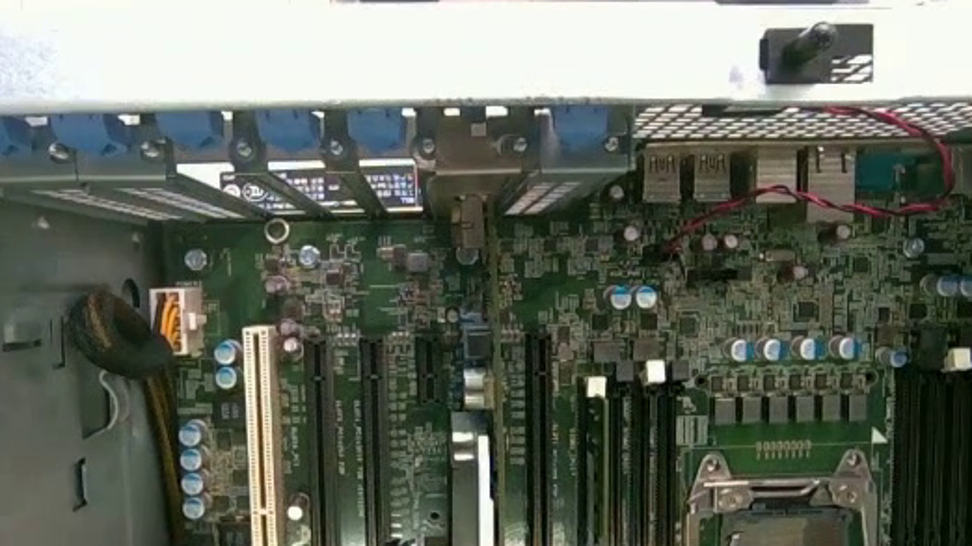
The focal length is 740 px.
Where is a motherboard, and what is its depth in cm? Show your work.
Location: (425, 416)
Edges: (183, 490), (924, 434)
Apparent size = sqrt((924 - 183)^2 + (490 - 434)^2) = 743 px
True size: about 28.3 cm
Distance from the camera = focal length * true size / apparent size = 740 * 28.3 / 743 = 28.2 cm
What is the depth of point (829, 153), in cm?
24.4
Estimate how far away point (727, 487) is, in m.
0.28
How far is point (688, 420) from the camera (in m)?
0.28
